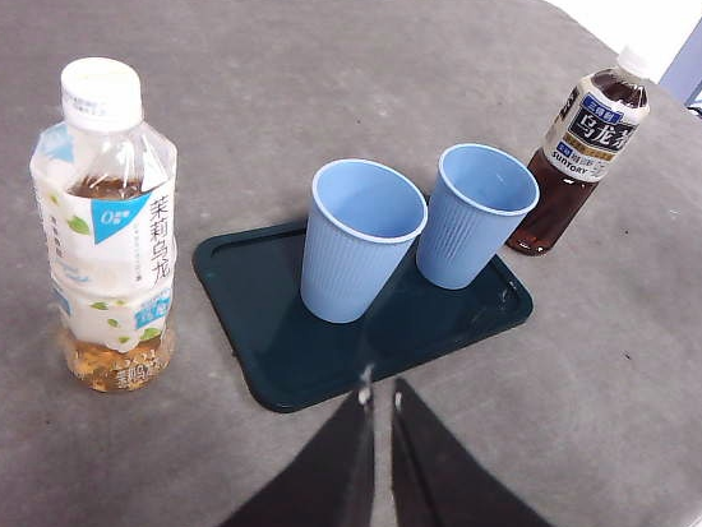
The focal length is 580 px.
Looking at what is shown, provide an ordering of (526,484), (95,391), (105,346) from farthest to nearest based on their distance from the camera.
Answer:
(526,484)
(95,391)
(105,346)

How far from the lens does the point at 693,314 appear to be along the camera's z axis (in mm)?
584

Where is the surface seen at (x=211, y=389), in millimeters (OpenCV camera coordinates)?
(-95, 86, 402)

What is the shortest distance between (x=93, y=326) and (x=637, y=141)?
2.515 feet

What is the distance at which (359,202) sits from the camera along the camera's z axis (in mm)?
443

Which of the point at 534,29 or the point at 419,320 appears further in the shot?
the point at 534,29

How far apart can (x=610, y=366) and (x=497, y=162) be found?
20.9cm

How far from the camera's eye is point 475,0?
1.002 metres

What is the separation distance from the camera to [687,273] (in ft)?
2.062

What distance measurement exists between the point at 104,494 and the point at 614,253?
1.737ft

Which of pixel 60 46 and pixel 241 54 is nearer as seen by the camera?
pixel 60 46

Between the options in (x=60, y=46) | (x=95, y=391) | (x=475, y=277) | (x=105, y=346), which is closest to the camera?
(x=105, y=346)

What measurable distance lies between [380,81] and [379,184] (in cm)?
34.9

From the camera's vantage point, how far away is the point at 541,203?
0.522m

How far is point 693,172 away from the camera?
0.788m

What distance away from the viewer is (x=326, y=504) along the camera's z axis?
0.077m

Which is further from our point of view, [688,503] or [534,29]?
[534,29]

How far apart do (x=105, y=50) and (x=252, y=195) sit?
0.814 ft

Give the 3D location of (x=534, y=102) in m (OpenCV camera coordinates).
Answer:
(0.257, -0.226, 0.801)

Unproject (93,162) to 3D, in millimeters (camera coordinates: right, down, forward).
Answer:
(-108, -42, 251)

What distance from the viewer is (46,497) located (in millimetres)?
335

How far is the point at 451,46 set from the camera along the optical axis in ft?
2.802

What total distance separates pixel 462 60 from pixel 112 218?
692mm
